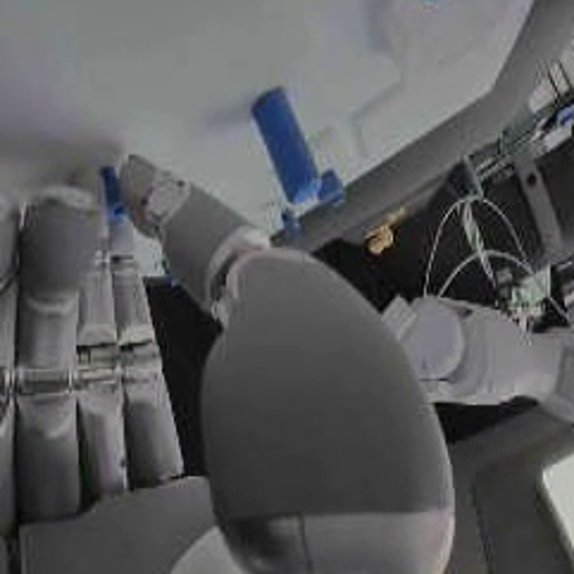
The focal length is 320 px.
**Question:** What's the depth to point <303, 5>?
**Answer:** Its depth is about 107 mm.

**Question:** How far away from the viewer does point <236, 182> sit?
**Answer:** Estimated at 216 mm.

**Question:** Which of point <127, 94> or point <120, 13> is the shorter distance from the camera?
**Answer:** Point <120, 13>.

